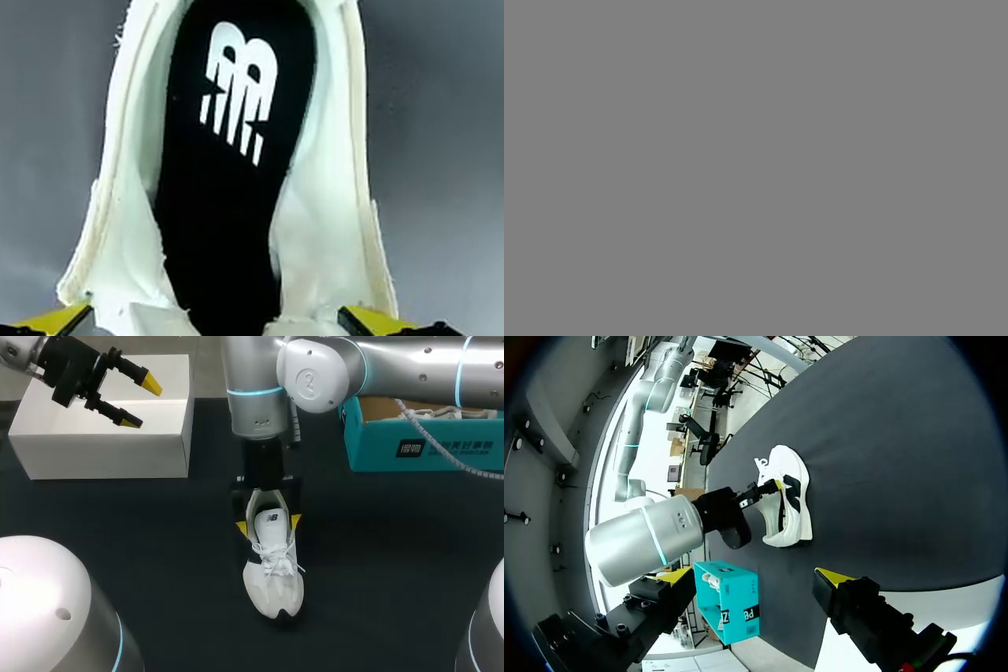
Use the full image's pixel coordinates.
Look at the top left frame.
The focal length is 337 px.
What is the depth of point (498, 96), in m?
0.17
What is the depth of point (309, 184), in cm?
13.4
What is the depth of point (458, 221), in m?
0.21
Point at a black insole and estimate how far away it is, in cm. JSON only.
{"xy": [234, 162], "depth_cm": 14.7}
